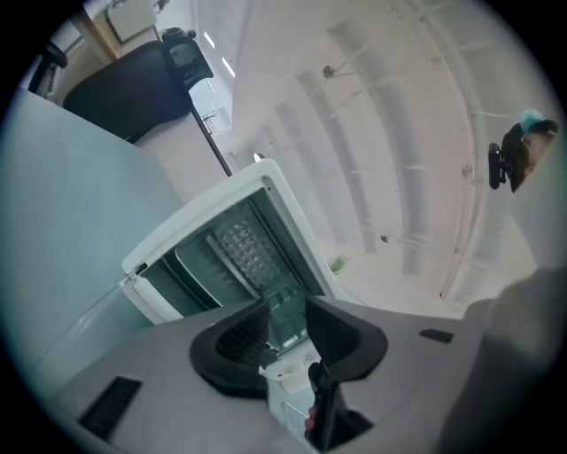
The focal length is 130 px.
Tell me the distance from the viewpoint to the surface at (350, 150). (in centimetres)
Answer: about 249.2 centimetres
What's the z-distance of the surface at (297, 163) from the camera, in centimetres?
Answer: about 401.9 centimetres
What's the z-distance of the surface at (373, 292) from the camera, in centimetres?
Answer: about 292.2 centimetres
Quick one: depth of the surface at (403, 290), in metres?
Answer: about 2.478 metres
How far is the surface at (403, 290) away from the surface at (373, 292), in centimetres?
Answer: about 77.0 centimetres
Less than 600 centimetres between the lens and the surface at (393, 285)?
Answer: yes
